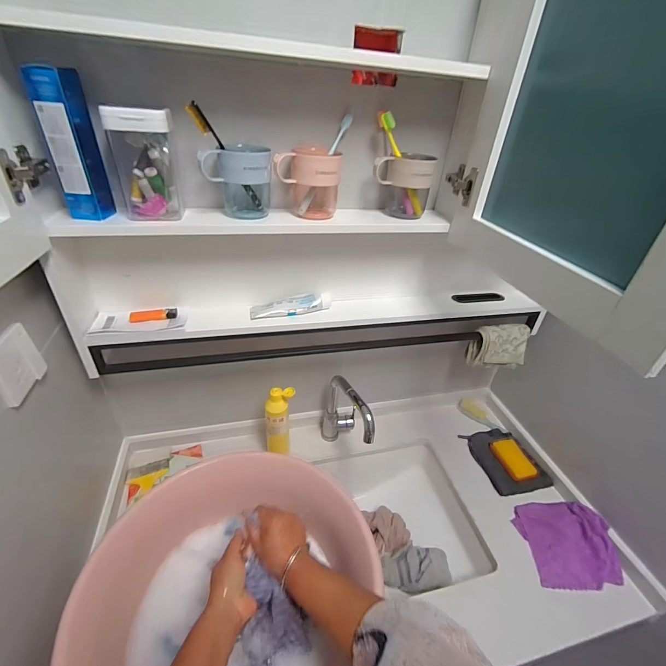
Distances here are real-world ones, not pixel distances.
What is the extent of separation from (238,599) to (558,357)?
842mm

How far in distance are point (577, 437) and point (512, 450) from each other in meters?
0.151

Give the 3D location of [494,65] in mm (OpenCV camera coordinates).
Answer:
(239, -398, 511)

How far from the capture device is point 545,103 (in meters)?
0.460

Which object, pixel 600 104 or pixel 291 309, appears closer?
pixel 600 104

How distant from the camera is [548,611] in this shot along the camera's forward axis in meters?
0.647

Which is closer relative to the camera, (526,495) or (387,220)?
(387,220)

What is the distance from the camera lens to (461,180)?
1.963 feet

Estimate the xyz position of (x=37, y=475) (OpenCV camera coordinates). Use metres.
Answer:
(-0.461, 0.223, 0.536)

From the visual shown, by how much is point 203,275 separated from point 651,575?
1.077 m

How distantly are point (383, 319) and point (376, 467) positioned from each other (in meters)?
0.460

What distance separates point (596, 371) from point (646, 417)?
124mm

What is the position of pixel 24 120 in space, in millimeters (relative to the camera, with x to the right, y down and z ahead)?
(-420, -289, 468)

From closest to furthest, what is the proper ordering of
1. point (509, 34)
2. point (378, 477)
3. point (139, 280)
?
1. point (509, 34)
2. point (139, 280)
3. point (378, 477)

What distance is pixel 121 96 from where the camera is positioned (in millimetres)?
535

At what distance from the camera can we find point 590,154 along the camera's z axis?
40.7cm

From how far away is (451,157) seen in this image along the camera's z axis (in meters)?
0.651

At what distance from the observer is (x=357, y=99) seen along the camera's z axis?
58.0cm

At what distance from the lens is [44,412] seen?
0.547 metres

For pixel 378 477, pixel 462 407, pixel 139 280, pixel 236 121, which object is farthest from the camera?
pixel 462 407

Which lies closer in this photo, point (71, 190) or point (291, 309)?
point (71, 190)

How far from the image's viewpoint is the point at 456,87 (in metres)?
0.605

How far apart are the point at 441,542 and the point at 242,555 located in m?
0.559
